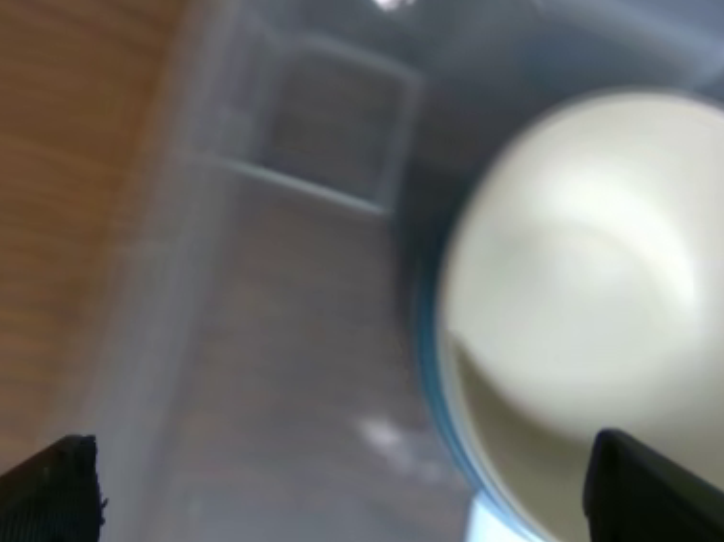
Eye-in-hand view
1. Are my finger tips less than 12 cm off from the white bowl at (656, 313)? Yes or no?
No
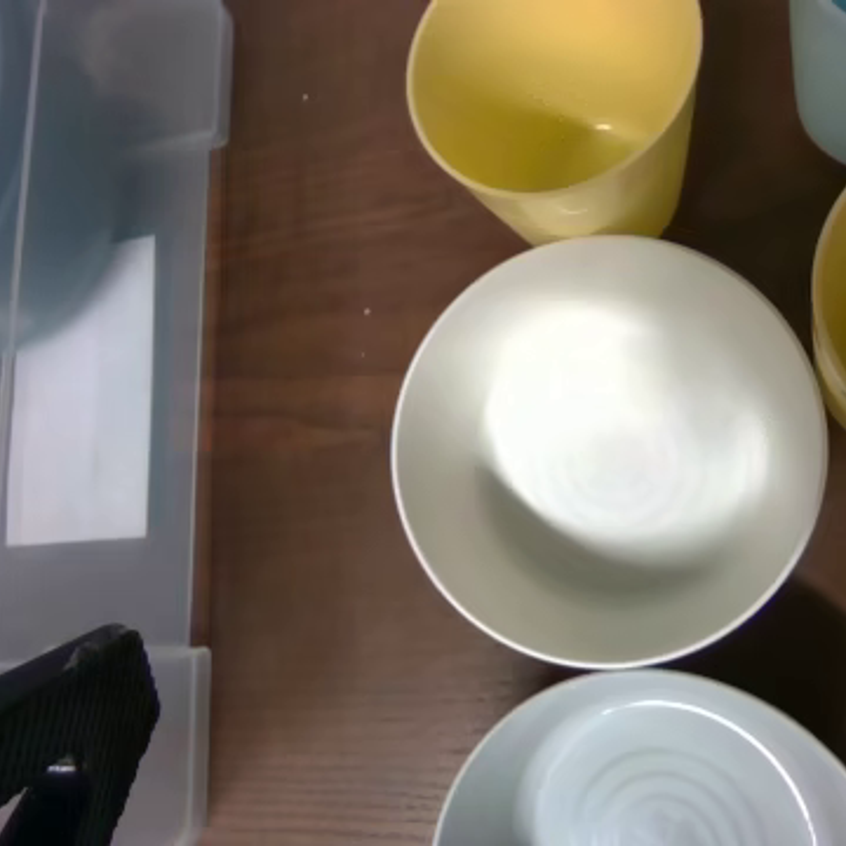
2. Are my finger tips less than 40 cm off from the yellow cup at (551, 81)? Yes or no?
Yes
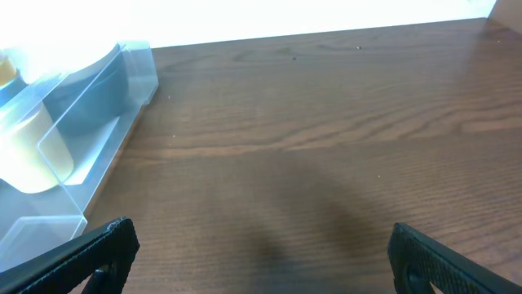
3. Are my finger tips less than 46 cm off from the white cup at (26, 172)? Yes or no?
Yes
